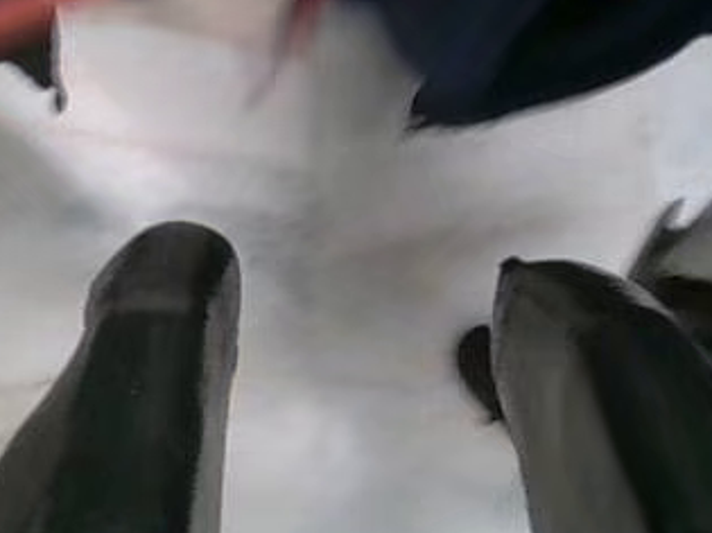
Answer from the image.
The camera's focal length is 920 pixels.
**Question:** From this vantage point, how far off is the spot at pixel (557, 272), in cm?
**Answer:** 9.6 cm

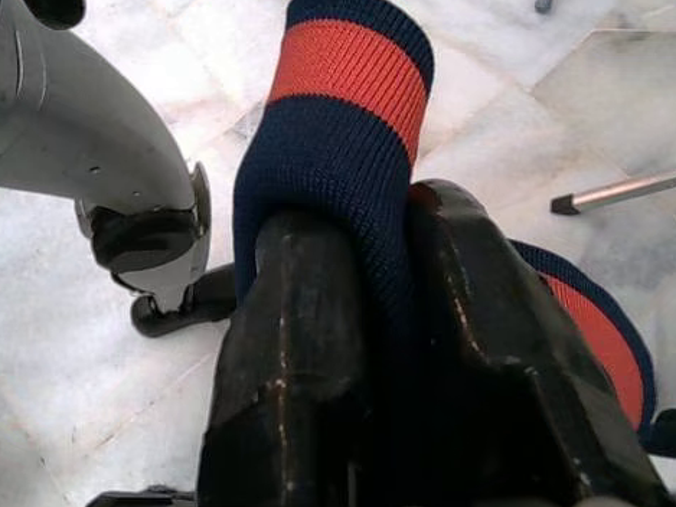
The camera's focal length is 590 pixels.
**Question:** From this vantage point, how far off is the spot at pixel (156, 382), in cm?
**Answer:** 75.1 cm

